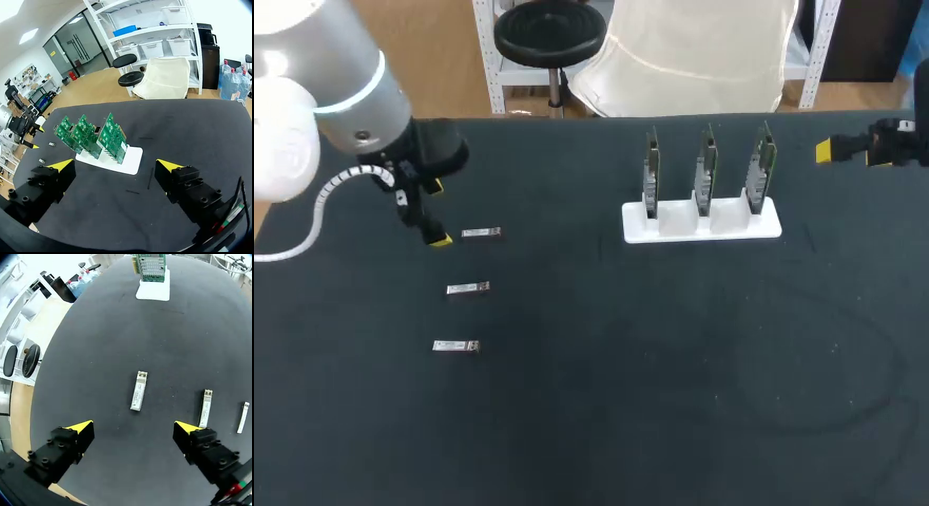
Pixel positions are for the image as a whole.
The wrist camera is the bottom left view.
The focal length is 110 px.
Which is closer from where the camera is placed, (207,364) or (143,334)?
(207,364)

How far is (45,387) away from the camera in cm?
21.4

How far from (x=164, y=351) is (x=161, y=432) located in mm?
125

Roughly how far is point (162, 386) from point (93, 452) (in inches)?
6.24

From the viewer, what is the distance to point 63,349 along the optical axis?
0.742 feet

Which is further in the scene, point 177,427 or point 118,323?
point 118,323

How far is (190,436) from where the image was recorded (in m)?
0.062

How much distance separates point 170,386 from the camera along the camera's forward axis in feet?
0.499

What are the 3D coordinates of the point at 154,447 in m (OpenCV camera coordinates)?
(0.039, 0.097, 0.135)

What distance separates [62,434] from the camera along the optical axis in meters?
0.062

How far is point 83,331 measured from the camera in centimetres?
22.3

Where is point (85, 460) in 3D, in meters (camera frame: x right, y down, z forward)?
(-0.076, 0.145, 0.152)

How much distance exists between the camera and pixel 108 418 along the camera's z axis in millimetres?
162

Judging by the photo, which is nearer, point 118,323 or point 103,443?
point 103,443

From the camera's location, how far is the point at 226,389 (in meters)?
0.125

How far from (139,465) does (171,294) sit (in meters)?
0.361

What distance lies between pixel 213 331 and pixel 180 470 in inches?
10.28

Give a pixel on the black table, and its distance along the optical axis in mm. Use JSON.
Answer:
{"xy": [118, 333], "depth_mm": 198}
